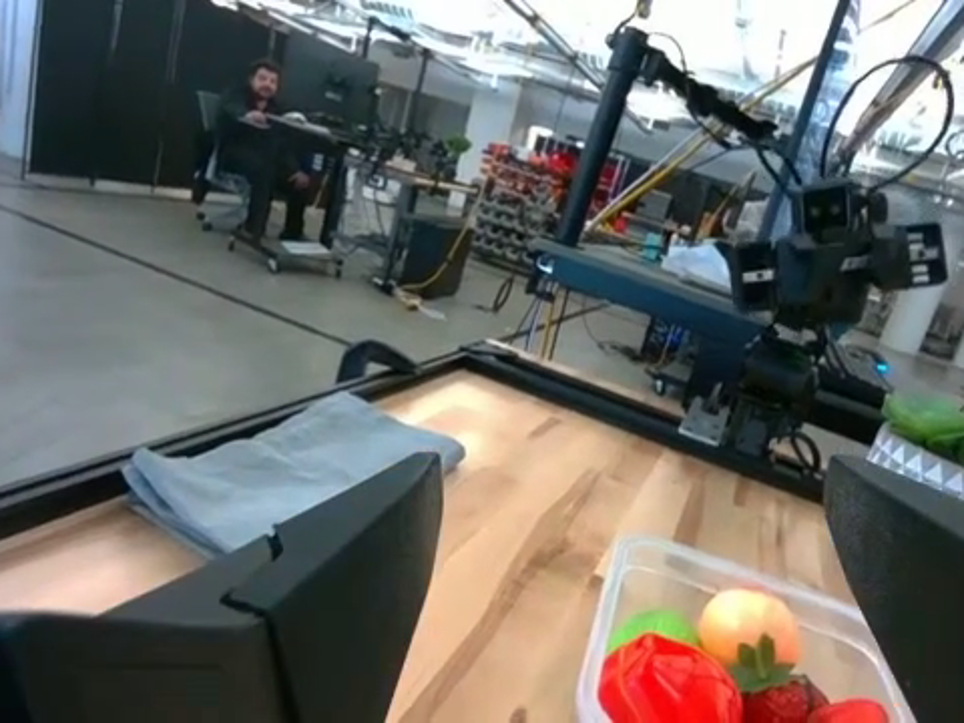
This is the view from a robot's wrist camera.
Input: displacement to the red strawberry at (x=794, y=695), fingertip origin, gripper axes
Output: Right by 9.8 cm; down by 21.0 cm; forward by 15.4 cm.
